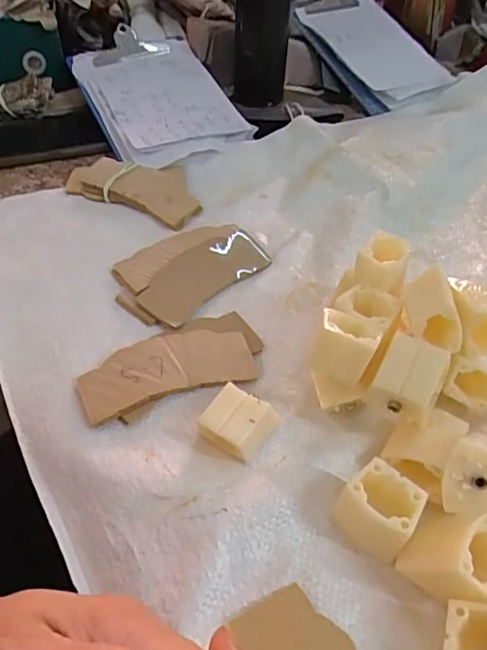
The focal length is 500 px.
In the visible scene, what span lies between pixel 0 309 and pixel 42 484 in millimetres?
137

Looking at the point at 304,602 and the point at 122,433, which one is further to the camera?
the point at 122,433

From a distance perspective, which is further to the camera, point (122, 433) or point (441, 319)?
point (122, 433)

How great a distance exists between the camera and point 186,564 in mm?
249

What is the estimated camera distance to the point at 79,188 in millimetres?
467

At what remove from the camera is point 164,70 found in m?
0.574

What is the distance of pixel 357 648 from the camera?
23.0 centimetres

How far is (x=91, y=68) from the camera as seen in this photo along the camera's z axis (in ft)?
1.837

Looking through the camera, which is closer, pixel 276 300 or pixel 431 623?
pixel 431 623

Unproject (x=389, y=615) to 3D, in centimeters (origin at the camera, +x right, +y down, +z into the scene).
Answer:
(7.1, 14.1, 24.1)

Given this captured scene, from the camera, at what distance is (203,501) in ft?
0.871

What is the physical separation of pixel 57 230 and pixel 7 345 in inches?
5.48

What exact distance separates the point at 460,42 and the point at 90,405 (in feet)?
2.576

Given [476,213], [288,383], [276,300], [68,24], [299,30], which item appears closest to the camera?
[288,383]

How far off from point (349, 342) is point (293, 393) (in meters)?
0.074

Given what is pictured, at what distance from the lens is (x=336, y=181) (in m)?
0.471

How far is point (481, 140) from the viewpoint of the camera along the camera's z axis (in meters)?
0.568

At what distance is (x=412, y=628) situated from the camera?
23.9 cm

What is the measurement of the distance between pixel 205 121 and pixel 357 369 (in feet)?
1.242

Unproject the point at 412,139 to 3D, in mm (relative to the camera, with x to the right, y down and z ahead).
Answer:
(183, -200, 537)

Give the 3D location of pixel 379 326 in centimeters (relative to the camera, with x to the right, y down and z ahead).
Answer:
(7.7, 0.1, 28.1)

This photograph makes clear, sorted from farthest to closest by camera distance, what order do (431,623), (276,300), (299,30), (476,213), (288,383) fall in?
(299,30) → (476,213) → (276,300) → (288,383) → (431,623)

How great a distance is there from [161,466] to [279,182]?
1.062 feet
